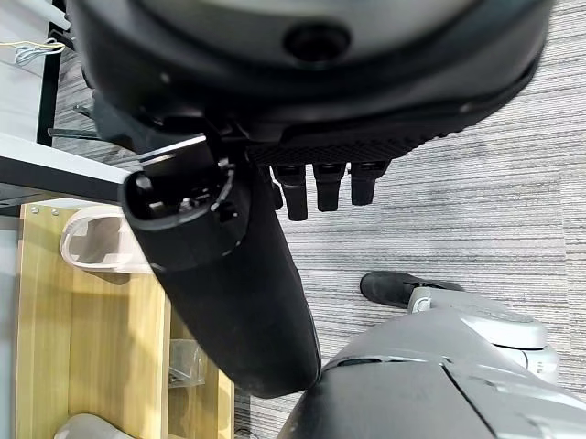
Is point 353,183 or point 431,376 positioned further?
point 353,183

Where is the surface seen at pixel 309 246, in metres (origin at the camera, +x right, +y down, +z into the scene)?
(0.042, 0.038, 0.624)

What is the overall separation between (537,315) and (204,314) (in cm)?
61.2

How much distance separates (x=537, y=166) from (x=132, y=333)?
73.8 centimetres

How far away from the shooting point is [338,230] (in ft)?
1.967

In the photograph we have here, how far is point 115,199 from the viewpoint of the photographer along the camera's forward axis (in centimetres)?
35.2

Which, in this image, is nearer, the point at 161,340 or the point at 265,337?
the point at 265,337

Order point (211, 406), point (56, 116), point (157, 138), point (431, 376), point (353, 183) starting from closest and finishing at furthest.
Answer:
point (157, 138), point (431, 376), point (353, 183), point (211, 406), point (56, 116)

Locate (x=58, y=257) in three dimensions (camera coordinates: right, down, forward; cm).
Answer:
(-40.7, 4.8, 48.3)

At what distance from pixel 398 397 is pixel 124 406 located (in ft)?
1.632

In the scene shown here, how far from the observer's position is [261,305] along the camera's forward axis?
0.070 metres

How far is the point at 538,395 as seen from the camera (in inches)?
3.48

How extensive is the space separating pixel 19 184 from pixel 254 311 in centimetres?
33.1

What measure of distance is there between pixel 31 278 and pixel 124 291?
16.3cm

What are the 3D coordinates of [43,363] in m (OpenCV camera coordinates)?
(-0.414, 0.224, 0.458)

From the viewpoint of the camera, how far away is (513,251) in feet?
1.598

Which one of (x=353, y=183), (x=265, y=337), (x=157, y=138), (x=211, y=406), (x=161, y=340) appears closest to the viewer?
(x=157, y=138)

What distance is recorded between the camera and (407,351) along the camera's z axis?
124mm

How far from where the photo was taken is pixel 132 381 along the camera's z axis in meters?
0.426

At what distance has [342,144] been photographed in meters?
0.061

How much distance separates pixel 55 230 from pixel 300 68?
1.963 ft

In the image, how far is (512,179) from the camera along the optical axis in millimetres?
493

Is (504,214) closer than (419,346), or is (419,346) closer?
(419,346)
